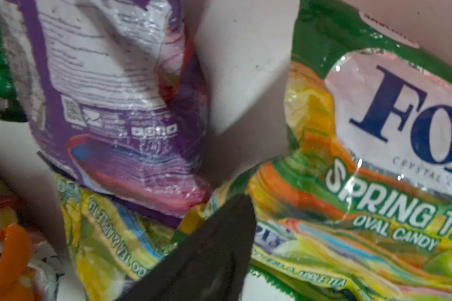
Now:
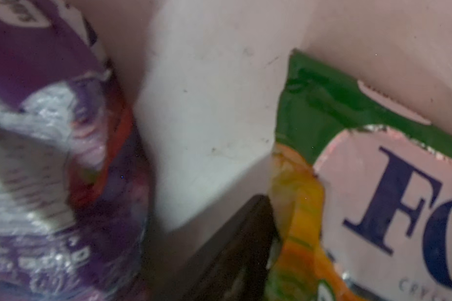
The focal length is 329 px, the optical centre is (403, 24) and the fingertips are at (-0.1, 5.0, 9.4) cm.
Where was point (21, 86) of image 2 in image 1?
out of view
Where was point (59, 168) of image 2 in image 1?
[152, 71]
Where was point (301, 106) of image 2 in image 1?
[312, 32]
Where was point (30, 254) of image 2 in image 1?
[139, 125]
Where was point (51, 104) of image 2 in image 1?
[152, 16]
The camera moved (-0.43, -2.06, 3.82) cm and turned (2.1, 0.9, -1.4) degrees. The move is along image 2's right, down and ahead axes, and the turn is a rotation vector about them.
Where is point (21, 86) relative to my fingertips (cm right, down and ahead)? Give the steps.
Same point in image 1: out of view, so can't triangulate
Estimated depth ≈ 7.6 cm
Right of the camera = (x - centre x) × depth / focal length = (21 - 403) × 7.6 / 329 = -8.8 cm
Down from the camera = (y - centre y) × depth / focal length = (86 - 24) × 7.6 / 329 = 1.4 cm
Offset = (right, down, depth) - fingertips = (-8.8, 1.4, 7.6) - (-0.1, 5.0, 9.4) = (-8.7, -3.6, -1.8) cm
Between the fingers? no
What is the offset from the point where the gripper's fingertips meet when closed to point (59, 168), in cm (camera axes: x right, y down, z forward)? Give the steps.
Same point in image 1: (152, 71)
Lens distortion: small
With the camera's turn undone = (152, 71) rotated by (-2.1, -0.9, 1.4) degrees = (141, 78)
Parallax in y = 78 - 168 = -90 px
Pixels from centre = 78 - 24 = 54 px
Depth = (focal length × move down - pixels from centre × move ahead) / parallax = (329 × (-2.06) - 54 × 3.82) / (-90) = (-677.74 - 206.28) / (-90) = -884.02 / (-90) = 9.8 cm
Right of the camera ≈ -10.3 cm
Down from the camera ≈ 4.0 cm
Offset = (right, down, depth) - fingertips = (-10.3, 4.0, 9.8) - (-0.1, 5.0, 9.4) = (-10.2, -1.0, 0.4) cm
Between the fingers? no
